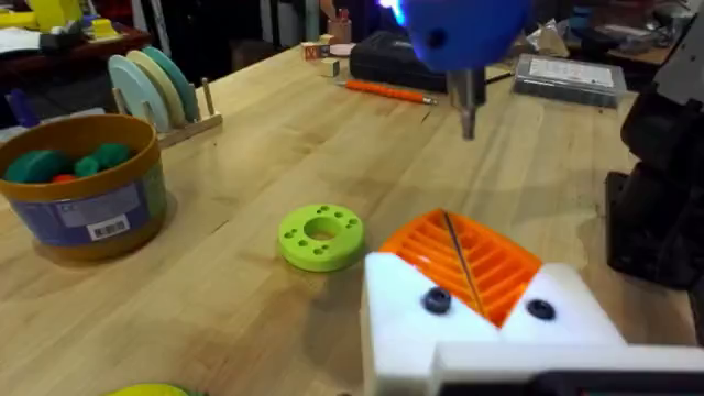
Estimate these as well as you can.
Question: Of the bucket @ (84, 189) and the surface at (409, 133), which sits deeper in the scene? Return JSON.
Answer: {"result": "surface at (409, 133)"}

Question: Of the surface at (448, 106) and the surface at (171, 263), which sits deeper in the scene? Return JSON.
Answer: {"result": "surface at (448, 106)"}

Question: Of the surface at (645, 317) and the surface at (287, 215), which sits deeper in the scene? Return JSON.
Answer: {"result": "surface at (287, 215)"}

